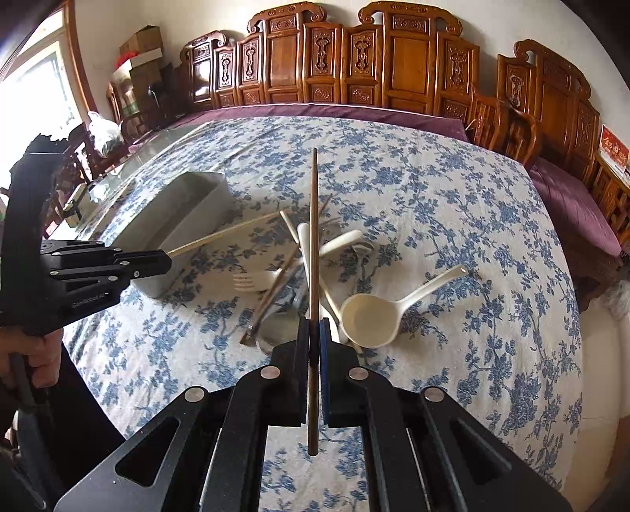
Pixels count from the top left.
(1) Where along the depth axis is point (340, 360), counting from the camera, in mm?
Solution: approximately 90 millimetres
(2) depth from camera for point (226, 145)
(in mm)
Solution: approximately 551 millimetres
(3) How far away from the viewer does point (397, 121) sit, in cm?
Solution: approximately 84.9 centimetres
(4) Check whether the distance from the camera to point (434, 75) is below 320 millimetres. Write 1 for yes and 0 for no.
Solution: 0
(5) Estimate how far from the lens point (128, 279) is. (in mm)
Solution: approximately 139 millimetres
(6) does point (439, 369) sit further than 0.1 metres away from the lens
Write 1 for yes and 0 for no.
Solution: 1
